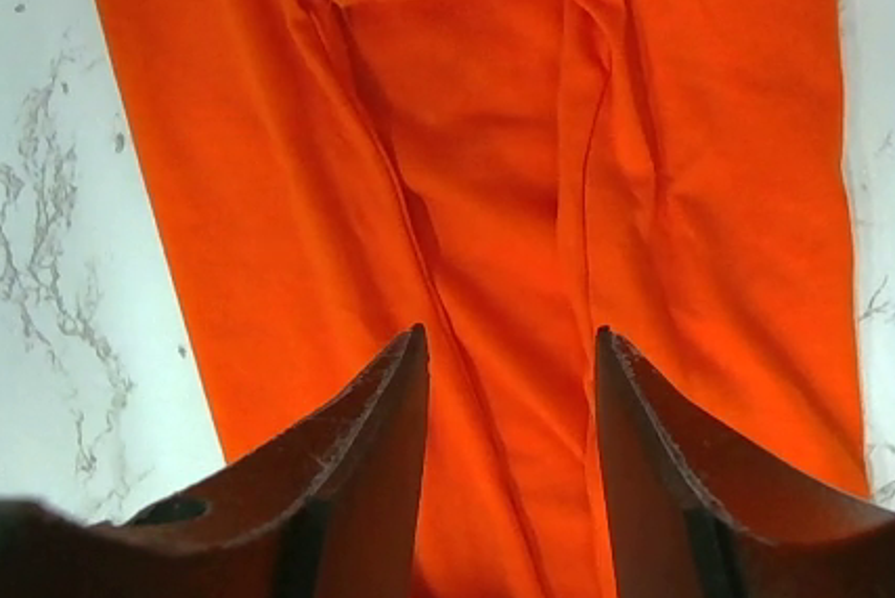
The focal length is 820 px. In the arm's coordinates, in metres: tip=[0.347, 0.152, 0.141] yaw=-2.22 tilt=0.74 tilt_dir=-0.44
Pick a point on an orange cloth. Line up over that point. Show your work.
Orange cloth: at (470, 9)
Where the gripper would land: (578, 251)
Offset right in the picture ≈ -0.035 m
Offset up in the picture ≈ 0.076 m
Picture right, in the arm's axes = (cos(yaw), sin(yaw)) = (cos(-2.22), sin(-2.22)) = (-0.605, -0.797)
Picture up, in the arm's axes = (-sin(yaw), cos(yaw)) = (0.797, -0.605)
Move = offset right × picture right + offset up × picture up = -0.035 × (-0.605, -0.797) + 0.076 × (0.797, -0.605) = (0.082, -0.018) m
New position = tip + move = (0.347, 0.152) + (0.082, -0.018) = (0.429, 0.134) m
Length of the move = √(0.082² + (-0.018)²) = 0.084 m
Lined up to begin with (within 0.02 m)? 0.084 ≥ 0.02, so no
